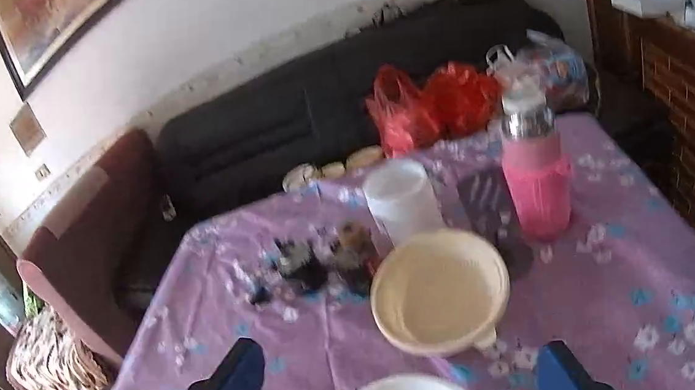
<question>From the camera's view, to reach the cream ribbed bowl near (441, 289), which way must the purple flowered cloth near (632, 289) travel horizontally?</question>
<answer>Left.</answer>
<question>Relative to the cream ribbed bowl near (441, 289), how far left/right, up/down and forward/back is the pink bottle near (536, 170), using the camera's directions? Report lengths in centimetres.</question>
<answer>Right 10.1 cm, then up 13.4 cm, then back 4.6 cm.</answer>
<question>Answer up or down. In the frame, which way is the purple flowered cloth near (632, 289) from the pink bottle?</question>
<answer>Down.</answer>
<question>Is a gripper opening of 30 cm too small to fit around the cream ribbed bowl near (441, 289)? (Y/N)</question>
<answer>N.</answer>
